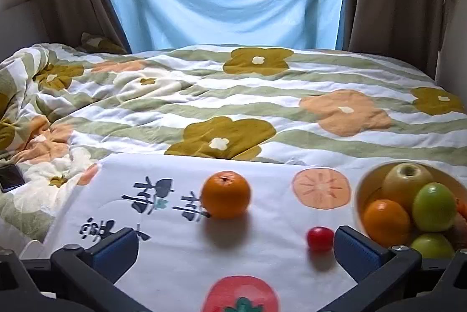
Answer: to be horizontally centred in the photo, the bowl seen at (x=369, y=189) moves left.
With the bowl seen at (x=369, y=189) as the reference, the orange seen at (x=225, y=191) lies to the left in the picture.
